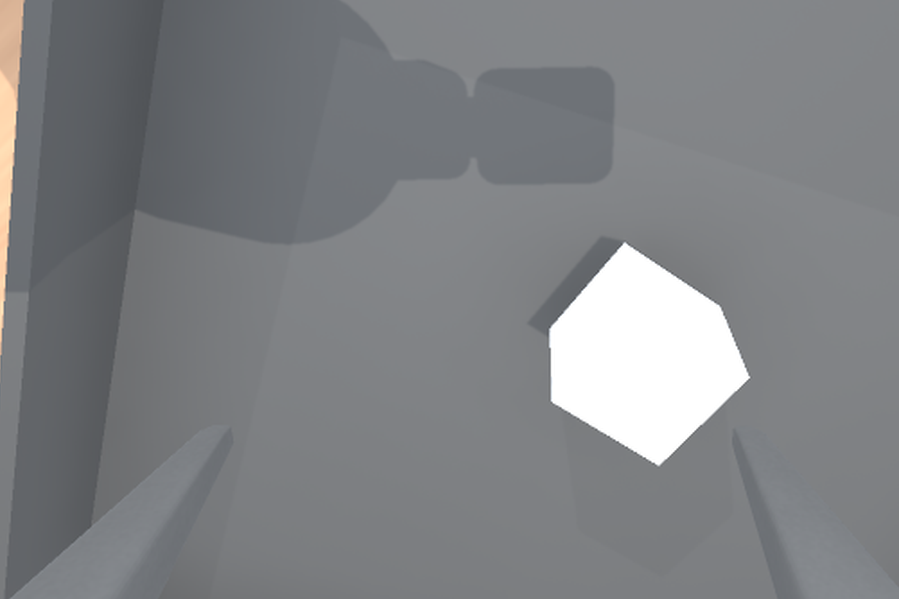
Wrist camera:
To line up with the spot at pixel (774, 137), the gripper must shift right.
The horizontal and vertical correction to target the tray located at (514, 99) is 0.2cm to the right and 2.4cm up.
Only counting the approach direction, the tray located at (514, 99) is forward of the fingertip plane by 8.9cm.
Distance from the claw tips to the block located at (643, 355) is estimated at 7.1cm.
I can touch the spot at pixel (216, 20) with my fingertips by moving 6.6cm to the left, 4.2cm up and 8.8cm forward.
